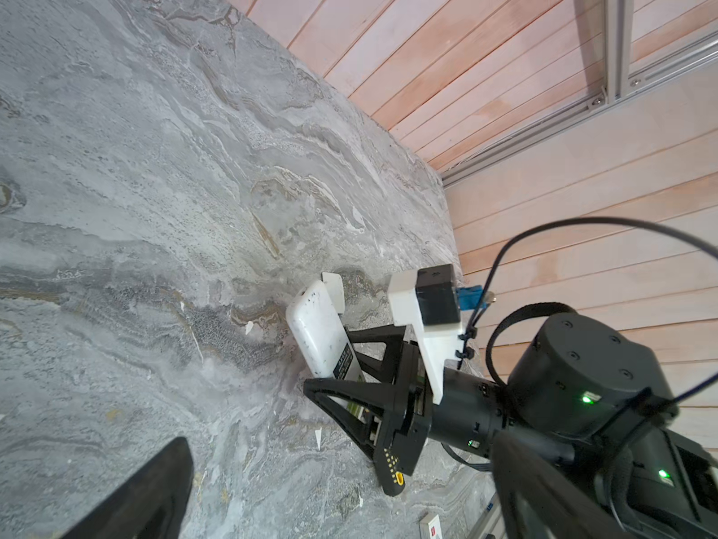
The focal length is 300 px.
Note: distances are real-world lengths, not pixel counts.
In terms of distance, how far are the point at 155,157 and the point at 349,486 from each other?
35.9 centimetres

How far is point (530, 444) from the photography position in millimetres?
235

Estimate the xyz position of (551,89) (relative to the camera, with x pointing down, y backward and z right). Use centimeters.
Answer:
(-35.5, -67.6, 40.3)

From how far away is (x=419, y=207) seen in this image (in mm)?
671

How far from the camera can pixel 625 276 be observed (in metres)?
0.657

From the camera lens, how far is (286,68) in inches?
16.64

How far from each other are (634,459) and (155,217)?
405mm

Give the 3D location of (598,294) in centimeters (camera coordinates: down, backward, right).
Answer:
(5.1, -67.8, 50.9)

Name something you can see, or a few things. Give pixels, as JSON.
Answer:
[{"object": "batteries", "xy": [353, 408]}]

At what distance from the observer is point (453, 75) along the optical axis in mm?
587

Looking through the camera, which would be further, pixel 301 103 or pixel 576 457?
pixel 301 103

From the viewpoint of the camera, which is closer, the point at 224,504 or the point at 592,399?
the point at 592,399

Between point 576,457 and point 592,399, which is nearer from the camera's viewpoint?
point 592,399

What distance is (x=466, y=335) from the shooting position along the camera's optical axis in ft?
0.757

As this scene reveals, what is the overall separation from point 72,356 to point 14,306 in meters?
0.040

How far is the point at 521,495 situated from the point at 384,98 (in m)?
0.632

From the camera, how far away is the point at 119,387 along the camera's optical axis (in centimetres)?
19.0

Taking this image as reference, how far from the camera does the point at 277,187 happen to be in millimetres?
351
